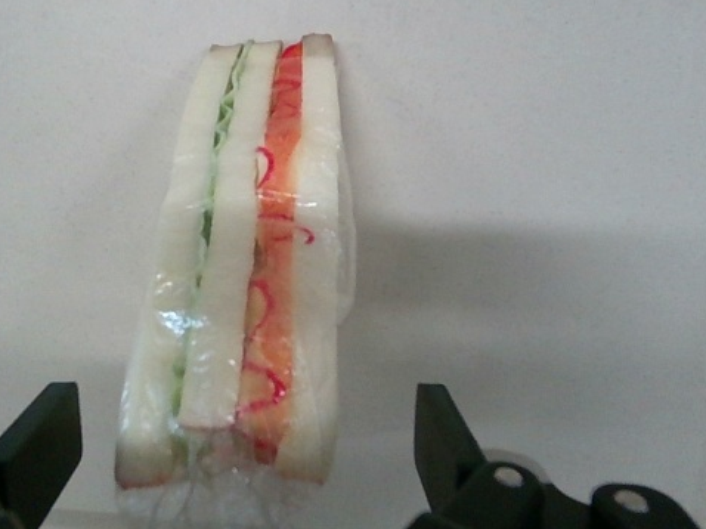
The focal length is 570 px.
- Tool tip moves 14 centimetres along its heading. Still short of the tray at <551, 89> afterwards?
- Nope
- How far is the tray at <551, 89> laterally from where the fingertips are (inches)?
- 4.2 inches right
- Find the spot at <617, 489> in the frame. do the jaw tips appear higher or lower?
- Higher
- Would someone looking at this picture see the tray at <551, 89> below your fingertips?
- Nope
